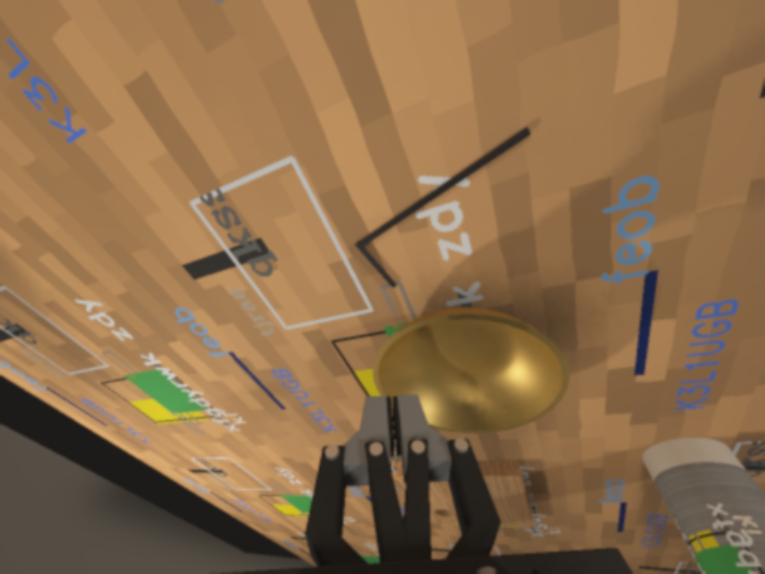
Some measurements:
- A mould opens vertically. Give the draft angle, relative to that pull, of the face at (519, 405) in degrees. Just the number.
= 30
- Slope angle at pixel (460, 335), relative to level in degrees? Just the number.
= 0
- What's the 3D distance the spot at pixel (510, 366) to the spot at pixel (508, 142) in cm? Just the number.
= 12.0
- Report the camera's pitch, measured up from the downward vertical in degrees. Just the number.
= 37
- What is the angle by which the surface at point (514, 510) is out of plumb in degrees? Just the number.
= 90
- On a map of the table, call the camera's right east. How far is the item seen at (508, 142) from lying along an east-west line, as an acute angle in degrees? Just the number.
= 39
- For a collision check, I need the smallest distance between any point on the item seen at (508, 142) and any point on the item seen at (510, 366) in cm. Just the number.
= 2.0
